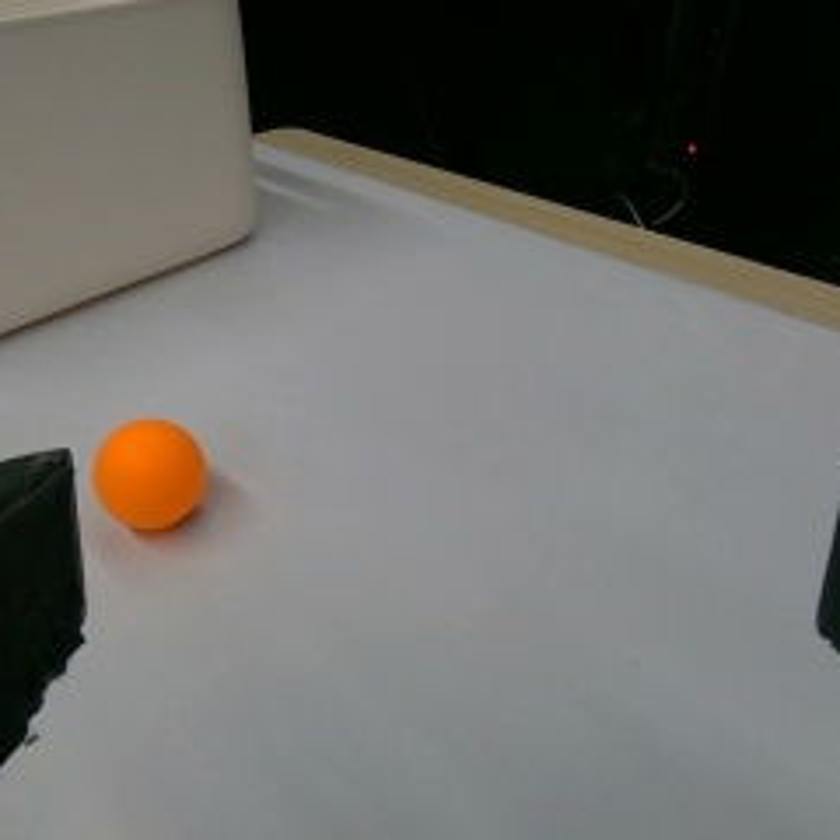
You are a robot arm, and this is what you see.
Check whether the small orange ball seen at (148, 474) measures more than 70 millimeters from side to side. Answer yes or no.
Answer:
no
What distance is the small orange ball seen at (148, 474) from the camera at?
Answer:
263 millimeters
